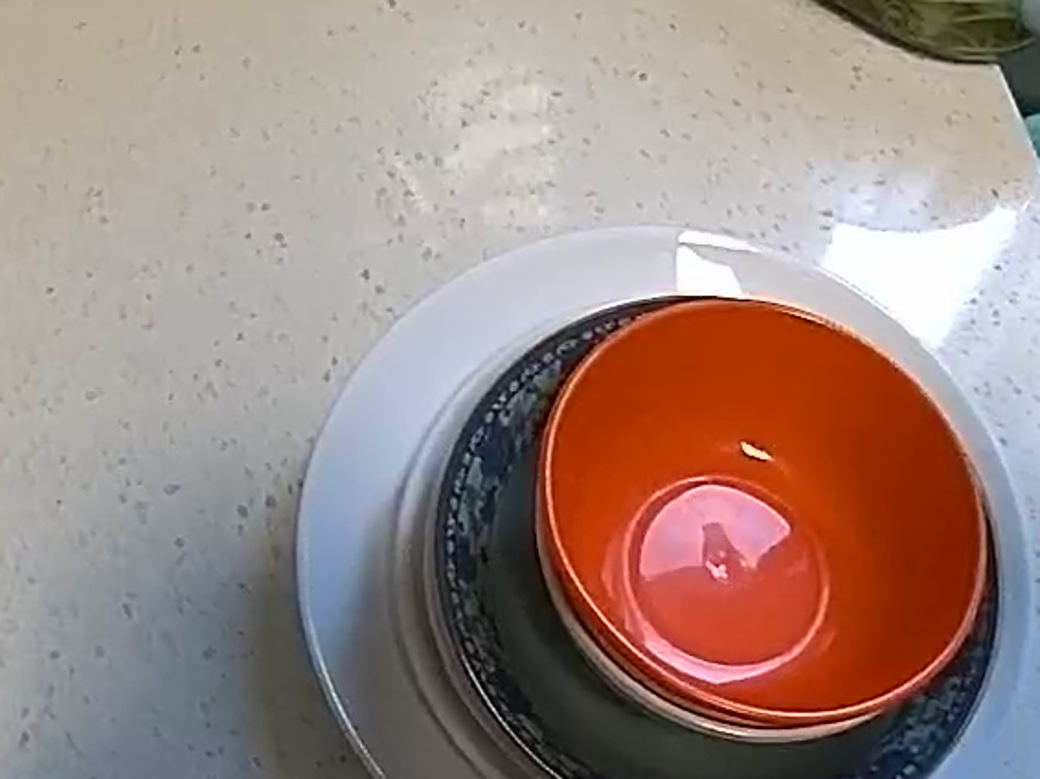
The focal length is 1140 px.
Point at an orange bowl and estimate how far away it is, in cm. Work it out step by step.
Pixel: (754, 504)
Edge pixels: (571, 375), (951, 659)
Size in pixels = sqrt((951 - 571)**2 + (659 - 375)**2) = 474 px
Physical size ~ 11.4 cm
Distance from the camera = focal length * physical size / size in pixels = 1140 * 11.4 / 474 = 27.4 cm
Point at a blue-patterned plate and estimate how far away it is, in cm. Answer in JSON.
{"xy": [642, 770], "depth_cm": 25.7}
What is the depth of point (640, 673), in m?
0.242
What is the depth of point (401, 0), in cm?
45.3
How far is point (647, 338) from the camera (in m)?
0.279
